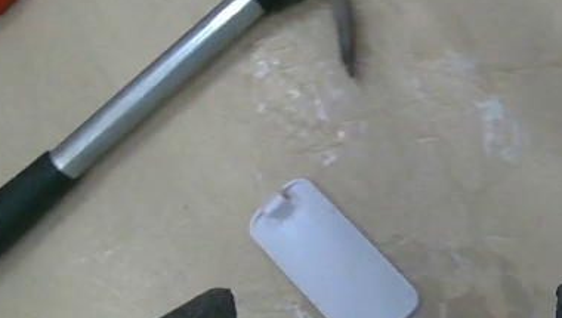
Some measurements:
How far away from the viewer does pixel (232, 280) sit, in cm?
22.5 cm
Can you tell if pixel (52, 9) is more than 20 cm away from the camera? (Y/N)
Y
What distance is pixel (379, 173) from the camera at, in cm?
21.8 cm
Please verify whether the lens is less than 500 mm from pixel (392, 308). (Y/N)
Y
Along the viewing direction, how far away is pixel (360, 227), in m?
0.217 m
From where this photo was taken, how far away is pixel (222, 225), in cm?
22.9 cm
